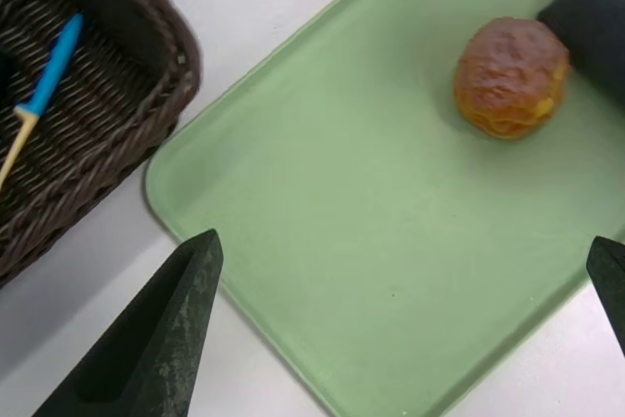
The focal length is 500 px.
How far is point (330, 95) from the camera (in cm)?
36.0
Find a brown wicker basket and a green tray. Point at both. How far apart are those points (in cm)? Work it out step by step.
Brown wicker basket: pixel (129, 84), depth ≈ 34.5 cm
Green tray: pixel (408, 228), depth ≈ 35.5 cm
Offset in the image plane ≈ 22.2 cm
Depth offset = 35.5 - 34.5 = 1.0 cm
Total distance = √(offset in the image plane² + depth offset²) = √(22.2² + 1.0²) = 22.2 cm
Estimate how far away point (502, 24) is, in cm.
31.4
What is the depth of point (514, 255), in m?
0.356
